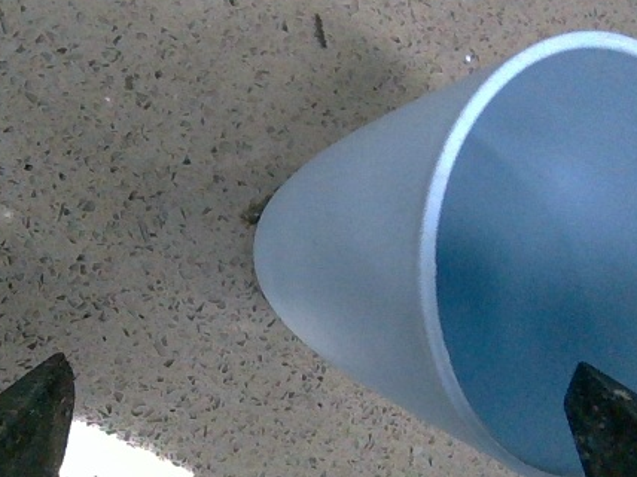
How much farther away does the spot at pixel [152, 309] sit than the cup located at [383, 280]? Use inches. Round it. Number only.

3

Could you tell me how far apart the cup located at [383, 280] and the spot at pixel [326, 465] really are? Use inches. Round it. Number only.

5

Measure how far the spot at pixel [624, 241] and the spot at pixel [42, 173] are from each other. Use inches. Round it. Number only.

6

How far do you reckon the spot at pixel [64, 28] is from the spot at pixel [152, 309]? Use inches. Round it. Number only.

3

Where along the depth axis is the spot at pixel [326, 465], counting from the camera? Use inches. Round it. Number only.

8

